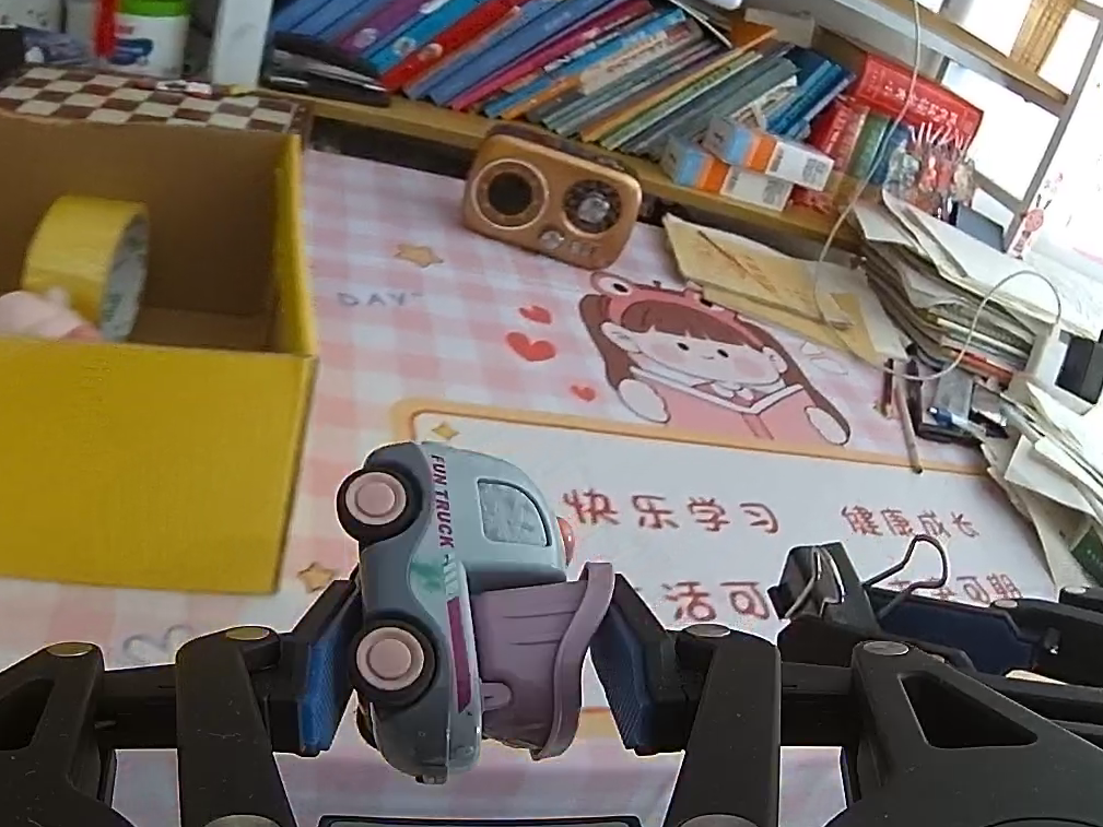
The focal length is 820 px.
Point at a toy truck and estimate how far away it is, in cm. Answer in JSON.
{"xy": [441, 607], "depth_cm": 12.1}
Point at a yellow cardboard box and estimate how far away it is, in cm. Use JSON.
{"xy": [23, 455], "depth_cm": 24.2}
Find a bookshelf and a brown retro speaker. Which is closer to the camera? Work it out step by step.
Bookshelf: at (591, 39), depth ≈ 77.7 cm
Brown retro speaker: at (553, 198), depth ≈ 62.9 cm
Depths: 62.9 < 77.7
Closer to the camera: brown retro speaker
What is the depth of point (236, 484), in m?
0.273
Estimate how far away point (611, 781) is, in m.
0.297
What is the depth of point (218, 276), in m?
0.445
